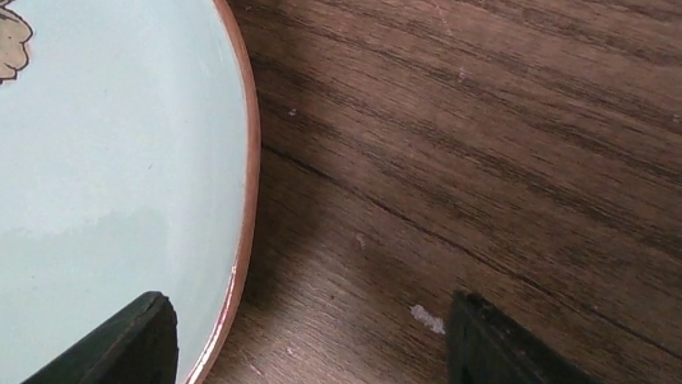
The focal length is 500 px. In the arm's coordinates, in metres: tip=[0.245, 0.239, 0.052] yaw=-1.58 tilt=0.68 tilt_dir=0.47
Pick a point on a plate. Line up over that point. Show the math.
Plate: pixel (80, 134)
Spot straight below the gripper: (362, 297)
Error right in the picture ≈ -0.091 m
Error up in the picture ≈ 0.047 m
Picture right, in the arm's axes = (cos(yaw), sin(yaw)) = (cos(-1.58), sin(-1.58)) = (-0.009, -1.000)
Picture up, in the arm's axes = (-sin(yaw), cos(yaw)) = (1.000, -0.009)
Move = error right · picture right + error up · picture up = -0.091 · (-0.009, -1.000) + 0.047 · (1.000, -0.009) = (0.048, 0.091) m
Target = tip + move = (0.245, 0.239) + (0.048, 0.091) = (0.293, 0.330) m
Distance to move = √(0.048² + 0.091²) = 0.103 m
Lined up to begin with (within 0.02 m)? 0.103 ≥ 0.02, so no
